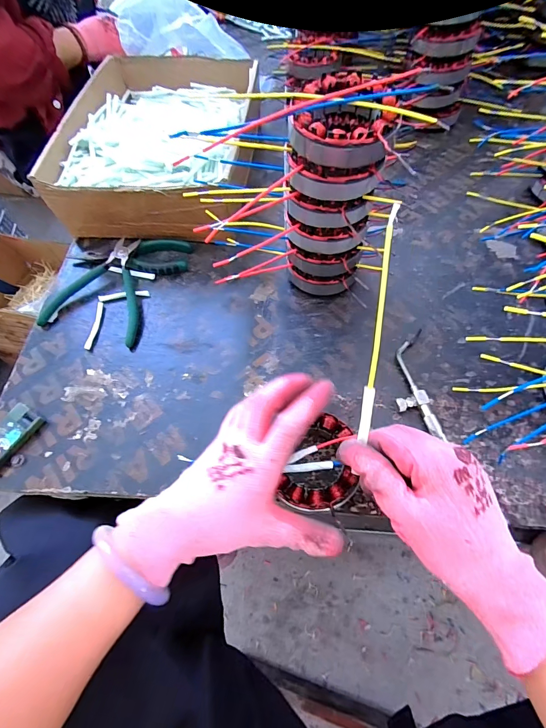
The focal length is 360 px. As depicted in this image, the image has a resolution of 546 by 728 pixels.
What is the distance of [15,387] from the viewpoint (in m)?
0.393

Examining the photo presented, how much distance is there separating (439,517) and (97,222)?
50.4 cm

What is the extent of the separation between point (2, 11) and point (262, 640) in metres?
1.234

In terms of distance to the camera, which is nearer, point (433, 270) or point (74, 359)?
point (74, 359)

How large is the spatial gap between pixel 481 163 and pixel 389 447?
517 mm

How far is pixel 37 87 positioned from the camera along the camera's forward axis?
66.6 cm

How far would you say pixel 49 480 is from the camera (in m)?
0.344

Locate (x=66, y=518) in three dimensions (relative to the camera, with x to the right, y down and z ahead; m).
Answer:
(-0.194, 0.146, 0.336)

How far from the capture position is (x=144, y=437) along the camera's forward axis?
0.359 metres

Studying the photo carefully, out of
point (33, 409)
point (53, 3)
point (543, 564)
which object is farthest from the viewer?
point (53, 3)

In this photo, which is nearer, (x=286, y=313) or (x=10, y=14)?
(x=286, y=313)

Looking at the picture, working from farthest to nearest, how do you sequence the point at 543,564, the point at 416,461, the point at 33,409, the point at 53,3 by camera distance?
the point at 53,3
the point at 543,564
the point at 33,409
the point at 416,461

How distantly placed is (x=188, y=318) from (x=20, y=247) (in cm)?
79.0

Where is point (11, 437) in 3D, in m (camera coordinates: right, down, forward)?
(-0.260, 0.073, 0.355)

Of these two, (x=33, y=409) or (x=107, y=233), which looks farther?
(x=107, y=233)

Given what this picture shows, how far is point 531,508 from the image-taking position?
0.309 meters

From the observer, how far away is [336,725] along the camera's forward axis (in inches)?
25.04

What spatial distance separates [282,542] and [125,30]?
0.722 metres

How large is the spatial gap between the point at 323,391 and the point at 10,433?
31.5 cm

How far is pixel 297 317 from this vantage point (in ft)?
1.376

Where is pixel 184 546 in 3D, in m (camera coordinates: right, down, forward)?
(-0.060, 0.125, 0.243)

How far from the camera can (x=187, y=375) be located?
39.4 centimetres

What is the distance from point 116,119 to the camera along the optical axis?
508 mm
